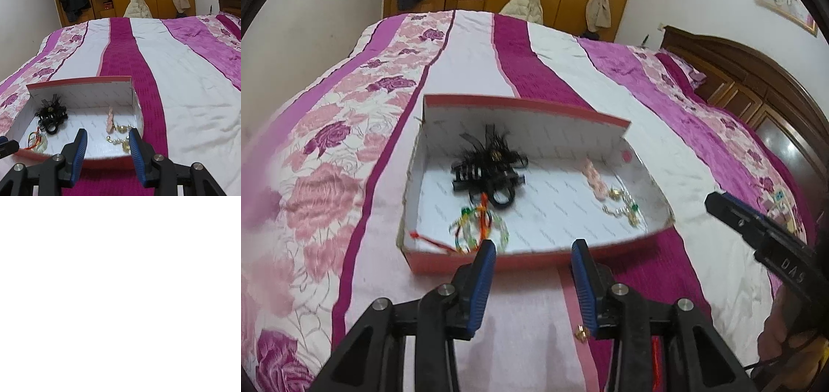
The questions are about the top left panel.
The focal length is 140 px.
Query: Checking: how far is the point at (x=100, y=190) from my camera right now?
Result: 173 mm.
Query: What distance is the point at (x=194, y=64) from the camera at?
Result: 464 mm.
Query: Tell me: the point at (x=36, y=134) or the point at (x=150, y=79), which is nearer the camera?
Result: The point at (x=36, y=134).
Query: From the camera, how far is the point at (x=29, y=147)?
Result: 236 mm.
